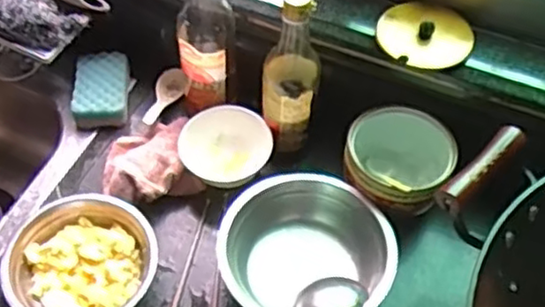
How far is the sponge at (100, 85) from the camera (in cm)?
93.7
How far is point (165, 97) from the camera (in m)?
0.927
